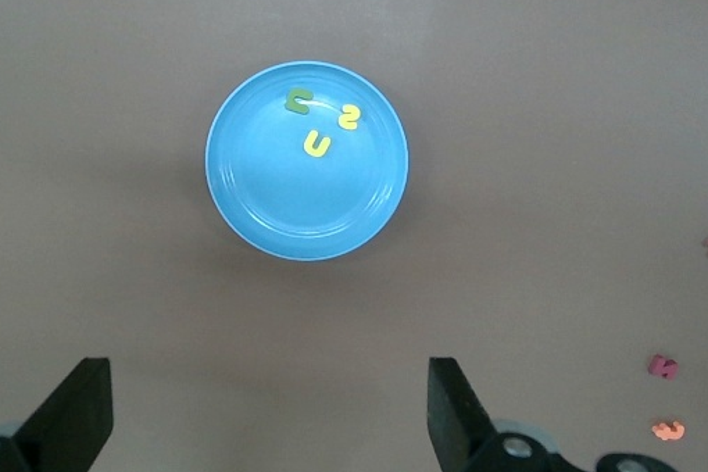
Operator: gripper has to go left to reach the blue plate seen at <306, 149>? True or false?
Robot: false
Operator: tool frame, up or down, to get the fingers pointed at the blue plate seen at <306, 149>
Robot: Move the gripper up.
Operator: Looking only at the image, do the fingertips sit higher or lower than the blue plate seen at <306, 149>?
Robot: The fingertips are lower in the image.
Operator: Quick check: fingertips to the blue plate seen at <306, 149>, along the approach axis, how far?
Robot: Something like 38.2cm.
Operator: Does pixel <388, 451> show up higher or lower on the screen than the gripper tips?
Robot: In the picture, pixel <388, 451> appears lower than the gripper tips.
